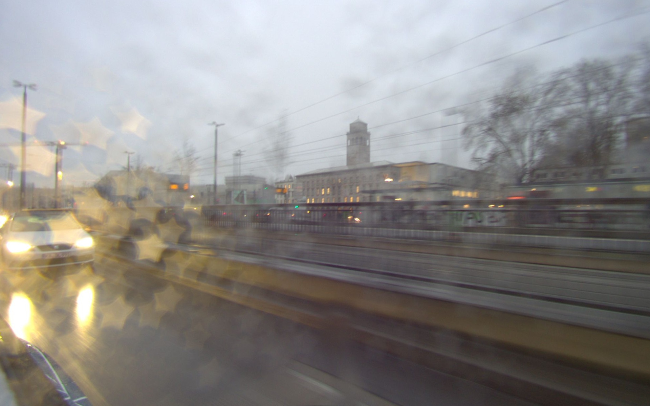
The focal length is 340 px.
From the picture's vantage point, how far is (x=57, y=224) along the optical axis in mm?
8751

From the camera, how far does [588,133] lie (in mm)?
37481

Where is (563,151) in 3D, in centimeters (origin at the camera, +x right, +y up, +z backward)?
(2463, 496, -3421)

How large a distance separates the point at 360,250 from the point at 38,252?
29.2 feet

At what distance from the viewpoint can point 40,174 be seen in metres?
8.54

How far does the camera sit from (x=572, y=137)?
34388 millimetres

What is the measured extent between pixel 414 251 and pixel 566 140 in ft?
112

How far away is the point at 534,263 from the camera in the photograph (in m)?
7.84

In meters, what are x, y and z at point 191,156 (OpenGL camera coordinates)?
(-8.91, 3.09, -23.48)

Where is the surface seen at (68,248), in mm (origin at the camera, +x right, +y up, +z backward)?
(-6621, -1187, -8894)

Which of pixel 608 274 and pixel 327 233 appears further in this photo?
pixel 327 233

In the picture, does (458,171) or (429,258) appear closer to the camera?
(429,258)

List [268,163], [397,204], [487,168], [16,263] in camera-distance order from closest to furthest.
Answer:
[16,263] → [268,163] → [397,204] → [487,168]

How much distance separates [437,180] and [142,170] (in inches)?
1460

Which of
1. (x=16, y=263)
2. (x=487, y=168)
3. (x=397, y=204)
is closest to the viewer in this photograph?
(x=16, y=263)

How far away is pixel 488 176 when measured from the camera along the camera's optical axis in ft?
168

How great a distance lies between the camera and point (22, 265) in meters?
8.28

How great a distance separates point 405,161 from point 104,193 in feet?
124

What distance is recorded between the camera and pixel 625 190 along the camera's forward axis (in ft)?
61.1

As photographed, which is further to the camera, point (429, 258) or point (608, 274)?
point (429, 258)

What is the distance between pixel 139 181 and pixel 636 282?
33.1 meters

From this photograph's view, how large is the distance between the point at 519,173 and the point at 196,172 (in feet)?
140

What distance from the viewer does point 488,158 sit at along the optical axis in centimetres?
5591
